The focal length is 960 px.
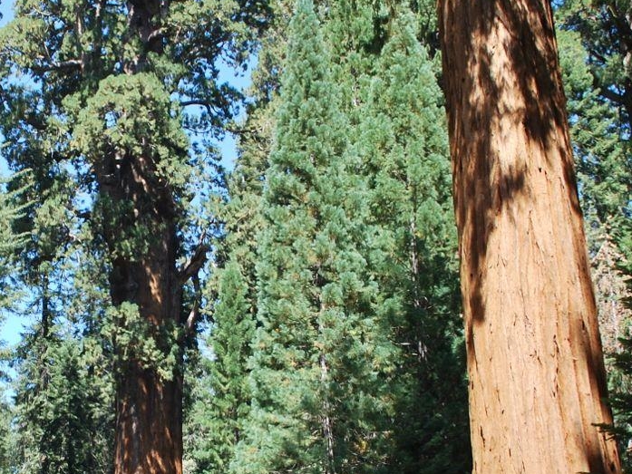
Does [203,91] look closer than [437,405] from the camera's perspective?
No

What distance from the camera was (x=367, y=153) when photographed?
14.6 m

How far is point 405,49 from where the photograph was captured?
55.2 ft

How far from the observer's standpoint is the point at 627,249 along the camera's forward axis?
33.7ft

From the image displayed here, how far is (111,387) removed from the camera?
20.4m

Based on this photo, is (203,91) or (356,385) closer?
(356,385)

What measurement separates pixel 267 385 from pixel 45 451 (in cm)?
3029

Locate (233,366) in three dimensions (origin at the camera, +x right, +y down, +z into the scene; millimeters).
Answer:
(-1815, 2845, 21086)

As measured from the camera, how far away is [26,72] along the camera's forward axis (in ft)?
65.8

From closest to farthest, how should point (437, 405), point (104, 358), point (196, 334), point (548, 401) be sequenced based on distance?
point (548, 401) < point (437, 405) < point (104, 358) < point (196, 334)

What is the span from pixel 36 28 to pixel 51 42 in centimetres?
47

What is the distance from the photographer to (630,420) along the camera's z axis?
19.5 feet

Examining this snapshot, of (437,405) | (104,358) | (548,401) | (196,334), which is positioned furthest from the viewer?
(196,334)

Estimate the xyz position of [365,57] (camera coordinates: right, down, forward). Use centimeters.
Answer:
(82, -330, 1886)

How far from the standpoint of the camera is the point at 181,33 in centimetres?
2049

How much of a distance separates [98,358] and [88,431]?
24.1m

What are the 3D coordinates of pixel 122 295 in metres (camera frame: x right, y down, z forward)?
(-3.94, 1.19, 19.40)

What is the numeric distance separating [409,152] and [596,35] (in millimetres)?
11828

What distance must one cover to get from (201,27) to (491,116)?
51.3ft

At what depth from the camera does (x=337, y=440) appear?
12.7 meters

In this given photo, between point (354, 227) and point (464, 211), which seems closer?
point (464, 211)

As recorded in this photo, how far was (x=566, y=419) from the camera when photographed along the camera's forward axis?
4856mm

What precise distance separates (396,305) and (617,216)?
8.09 metres
